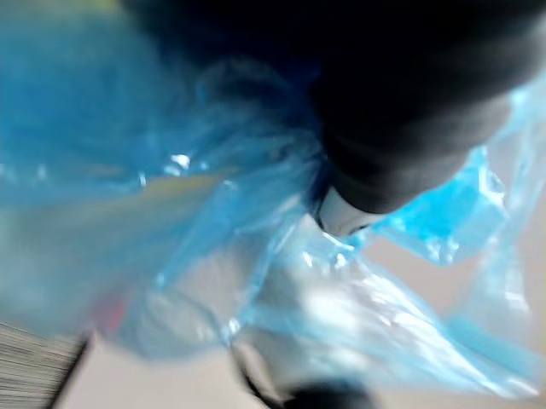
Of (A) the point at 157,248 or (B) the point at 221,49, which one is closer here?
(B) the point at 221,49

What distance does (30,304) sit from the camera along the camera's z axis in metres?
0.182

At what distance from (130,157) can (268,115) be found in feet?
0.270

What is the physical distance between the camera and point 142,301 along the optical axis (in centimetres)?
18.7

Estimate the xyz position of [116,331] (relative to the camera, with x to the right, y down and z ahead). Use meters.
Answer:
(-0.134, 0.097, 0.208)

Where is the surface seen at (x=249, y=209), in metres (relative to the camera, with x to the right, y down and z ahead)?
(-0.017, -0.001, 0.140)

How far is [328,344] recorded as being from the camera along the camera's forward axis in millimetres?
203

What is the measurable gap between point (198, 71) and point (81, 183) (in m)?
0.094

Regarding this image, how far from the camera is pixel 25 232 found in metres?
0.148

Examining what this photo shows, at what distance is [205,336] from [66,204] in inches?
4.73

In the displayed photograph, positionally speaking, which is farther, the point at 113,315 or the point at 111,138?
the point at 113,315

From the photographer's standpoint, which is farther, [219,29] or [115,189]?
[115,189]

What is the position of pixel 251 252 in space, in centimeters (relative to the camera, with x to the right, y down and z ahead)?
(-1.7, 2.4, 14.7)

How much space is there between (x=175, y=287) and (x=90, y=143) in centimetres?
9.8

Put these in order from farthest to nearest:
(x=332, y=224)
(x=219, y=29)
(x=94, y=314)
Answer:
(x=94, y=314) > (x=332, y=224) > (x=219, y=29)

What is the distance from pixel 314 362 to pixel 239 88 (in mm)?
170

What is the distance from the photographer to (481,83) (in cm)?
6.1

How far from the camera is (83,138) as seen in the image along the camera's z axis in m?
0.137

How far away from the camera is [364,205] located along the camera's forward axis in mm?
115

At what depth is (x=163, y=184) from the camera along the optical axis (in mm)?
151

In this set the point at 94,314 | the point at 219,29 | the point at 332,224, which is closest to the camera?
the point at 219,29

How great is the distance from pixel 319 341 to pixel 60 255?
19.1cm

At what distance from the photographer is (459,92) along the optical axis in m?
0.066
